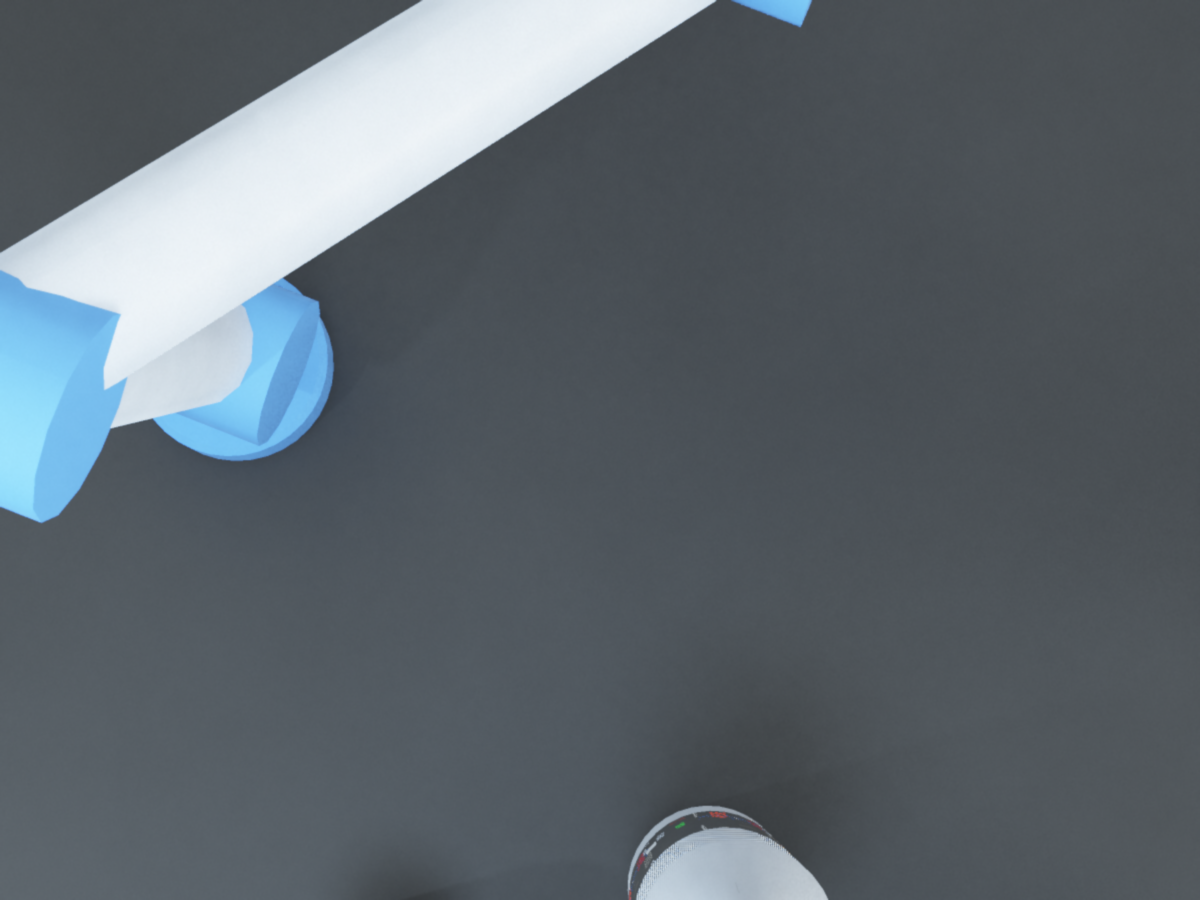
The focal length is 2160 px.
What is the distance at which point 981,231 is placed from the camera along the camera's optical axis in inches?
47.57

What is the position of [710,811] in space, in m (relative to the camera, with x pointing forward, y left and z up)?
(1.131, -0.058, -0.190)

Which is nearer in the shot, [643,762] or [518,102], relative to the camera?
[518,102]

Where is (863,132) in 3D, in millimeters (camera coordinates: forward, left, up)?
(1213, -148, 179)

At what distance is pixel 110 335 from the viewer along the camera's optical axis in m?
0.75

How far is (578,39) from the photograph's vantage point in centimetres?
83.6

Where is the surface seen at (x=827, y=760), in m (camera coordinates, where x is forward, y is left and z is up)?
(1.179, -0.124, -0.170)

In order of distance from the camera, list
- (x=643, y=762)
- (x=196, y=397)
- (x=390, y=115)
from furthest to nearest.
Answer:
(x=643, y=762) > (x=196, y=397) > (x=390, y=115)

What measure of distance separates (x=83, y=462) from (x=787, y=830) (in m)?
0.53

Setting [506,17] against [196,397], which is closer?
[506,17]

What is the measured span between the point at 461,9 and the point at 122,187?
0.15m

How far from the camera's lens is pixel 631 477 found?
119.4 cm

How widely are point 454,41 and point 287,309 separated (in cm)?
29.7

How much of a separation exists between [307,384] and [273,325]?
95 millimetres

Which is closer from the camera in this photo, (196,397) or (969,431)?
(196,397)

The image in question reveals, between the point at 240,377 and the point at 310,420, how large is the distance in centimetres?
12.1

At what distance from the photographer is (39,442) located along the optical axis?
725 millimetres

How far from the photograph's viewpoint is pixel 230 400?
107.3 centimetres

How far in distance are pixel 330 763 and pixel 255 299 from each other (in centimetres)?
26.7

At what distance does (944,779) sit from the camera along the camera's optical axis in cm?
117.8

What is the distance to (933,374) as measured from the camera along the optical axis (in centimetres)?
120.0

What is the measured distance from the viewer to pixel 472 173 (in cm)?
121.0

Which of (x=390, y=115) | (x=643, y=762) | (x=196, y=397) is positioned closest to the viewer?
(x=390, y=115)
